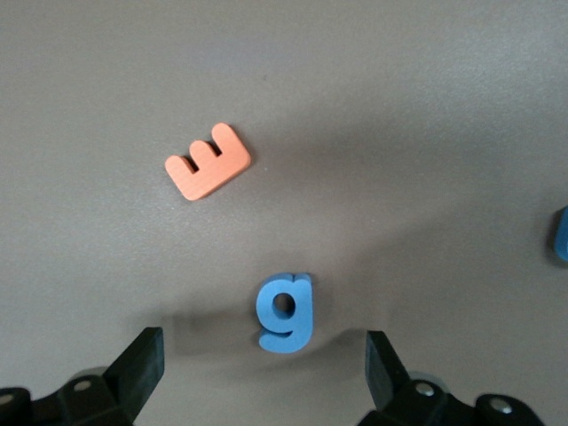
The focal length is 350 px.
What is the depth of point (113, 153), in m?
0.147
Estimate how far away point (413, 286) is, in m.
0.149
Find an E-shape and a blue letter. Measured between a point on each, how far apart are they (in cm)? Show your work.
E-shape: pixel (217, 169), depth ≈ 14.0 cm
Blue letter: pixel (287, 330), depth ≈ 14.6 cm
Offset in the image plane ≈ 7.3 cm
Depth offset = 14.6 - 14.0 = 0.6 cm
Straight-line distance = √(offset in the image plane² + depth offset²) = √(7.3² + 0.6²) = 7.3 cm
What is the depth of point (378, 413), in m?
0.089
